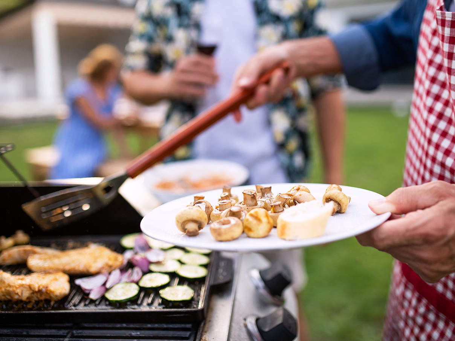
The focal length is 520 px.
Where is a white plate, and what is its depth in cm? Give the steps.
Location: (271, 242)
Edge pixels: (142, 229), (390, 214)
Size in pixels = √((390 - 142)² + (229 - 214)²) = 248 px
Actual size ≈ 27.2 cm
Depth = focal length · actual size / size in pixels = 520 · 27.2 / 248 = 57.0 cm
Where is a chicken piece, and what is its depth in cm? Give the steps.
Location: (77, 261)
Edge pixels: (26, 263), (122, 258)
Size in pixels = √((122 - 26)² + (263 - 258)²) = 96 px
Actual size ≈ 14.0 cm
Depth = focal length · actual size / size in pixels = 520 · 14.0 / 96 = 75.8 cm
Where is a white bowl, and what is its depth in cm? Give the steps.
Location: (192, 174)
Edge pixels: (142, 181), (247, 169)
Size in pixels = √((247 - 142)² + (181 - 169)²) = 106 px
Actual size ≈ 21.1 cm
Depth = focal length · actual size / size in pixels = 520 · 21.1 / 106 = 103.5 cm
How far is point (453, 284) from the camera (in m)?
0.699
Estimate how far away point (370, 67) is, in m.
0.938
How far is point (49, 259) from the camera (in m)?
0.770
